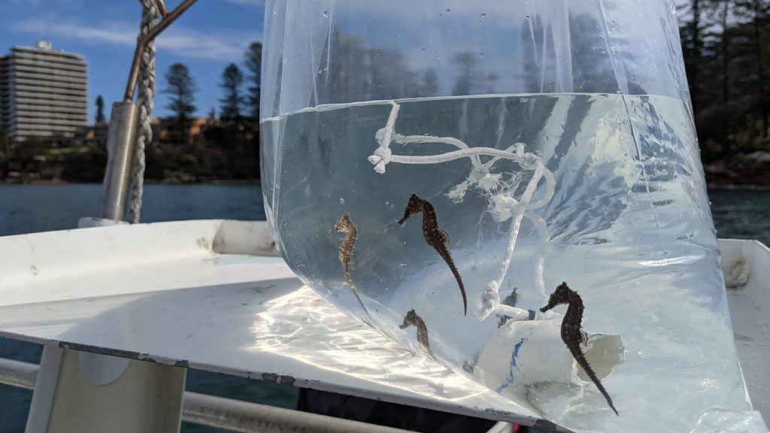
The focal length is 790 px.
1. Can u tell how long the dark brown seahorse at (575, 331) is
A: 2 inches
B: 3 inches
B
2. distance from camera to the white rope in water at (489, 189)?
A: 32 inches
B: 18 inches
B
